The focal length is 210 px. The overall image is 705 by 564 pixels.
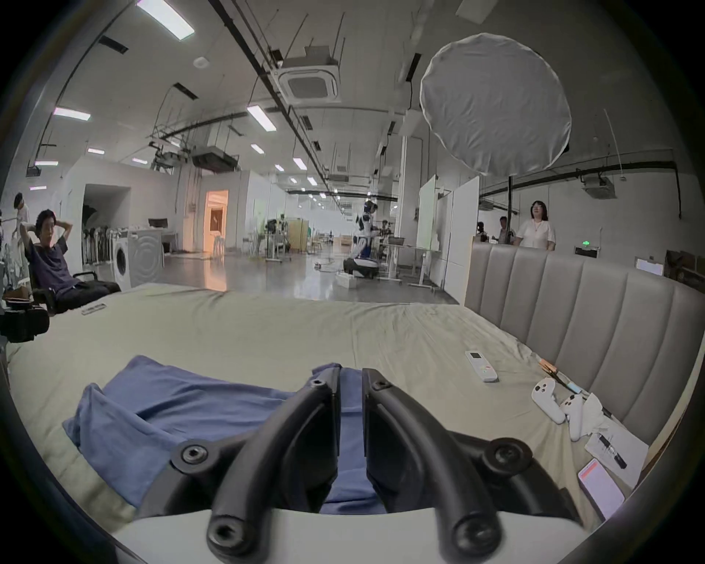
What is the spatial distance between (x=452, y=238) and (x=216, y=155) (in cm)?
696.0

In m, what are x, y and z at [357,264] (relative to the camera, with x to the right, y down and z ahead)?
(0.090, -0.336, 3.992)

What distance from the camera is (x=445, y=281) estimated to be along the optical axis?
331.2 centimetres

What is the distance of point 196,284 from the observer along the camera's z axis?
2.86m

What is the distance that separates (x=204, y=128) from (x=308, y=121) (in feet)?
12.14

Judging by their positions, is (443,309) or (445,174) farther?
(445,174)

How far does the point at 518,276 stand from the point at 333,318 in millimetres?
732

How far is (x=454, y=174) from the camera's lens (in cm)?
577.7

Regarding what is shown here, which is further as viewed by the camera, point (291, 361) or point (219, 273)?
point (219, 273)

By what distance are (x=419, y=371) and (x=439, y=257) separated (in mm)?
3606

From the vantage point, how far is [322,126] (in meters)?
5.75

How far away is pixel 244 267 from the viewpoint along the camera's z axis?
14.446 ft

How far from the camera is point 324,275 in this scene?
4.21 metres

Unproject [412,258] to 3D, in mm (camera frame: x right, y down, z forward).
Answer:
(1563, -634, 5328)

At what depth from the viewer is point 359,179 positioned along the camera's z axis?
279.59 inches

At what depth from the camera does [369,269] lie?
402.7cm

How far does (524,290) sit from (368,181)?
7.54m

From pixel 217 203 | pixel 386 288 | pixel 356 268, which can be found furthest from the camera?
pixel 217 203

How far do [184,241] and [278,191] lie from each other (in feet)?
12.63

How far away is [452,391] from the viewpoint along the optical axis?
394 millimetres

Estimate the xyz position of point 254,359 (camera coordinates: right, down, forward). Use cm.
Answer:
(-24.5, 19.1, 46.1)

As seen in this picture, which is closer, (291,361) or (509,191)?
(291,361)

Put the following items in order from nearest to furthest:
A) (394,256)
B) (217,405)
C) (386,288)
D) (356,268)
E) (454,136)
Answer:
(217,405), (454,136), (386,288), (356,268), (394,256)
